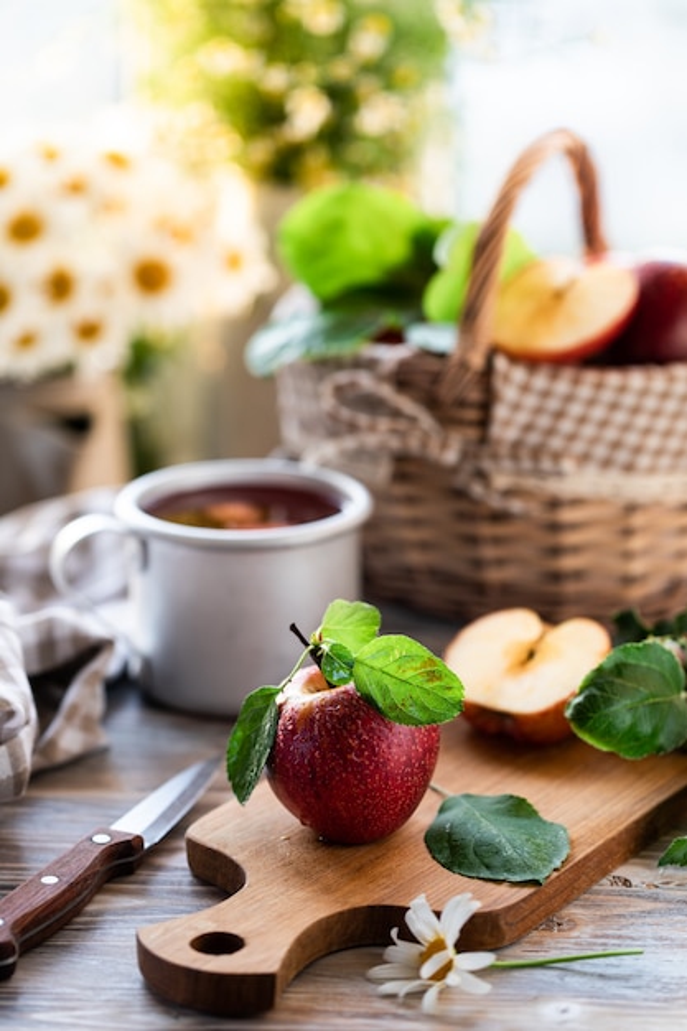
Input: What's the actual width across the halved apple at pixel x=524, y=671 (inches)? Reply in plain English.
Output: The halved apple at pixel x=524, y=671 is roughly 2.7 inches across.
Input: Compared to 1.4 inches, is the red apple at pixel x=346, y=761 wider? Yes or no?
Output: yes
Input: I need to know which is nearer the camera, the basket handle at pixel x=496, y=241 or the red apple at pixel x=346, y=761. Reply in plain English.
Output: Between the basket handle at pixel x=496, y=241 and the red apple at pixel x=346, y=761, the one that comes first in depth is the red apple.
Input: I'm wondering how far the green leaf at pixel x=356, y=239 is from the halved apple at pixel x=524, y=671. [inches] Reply in plain English.
Output: Measured point to point, the halved apple at pixel x=524, y=671 and the green leaf at pixel x=356, y=239 are 10.8 inches apart.
Input: length the green leaf at pixel x=356, y=239 please
[inches] Reply in plain English.
Output: Measured along its longest side, the green leaf at pixel x=356, y=239 is about 3.4 inches.
Input: Could you work out the distance between the basket handle at pixel x=496, y=241 and the red apple at pixel x=346, y=761 (inches)? Reply in plain English.
Output: From the basket handle at pixel x=496, y=241 to the red apple at pixel x=346, y=761 it is 11.6 inches.
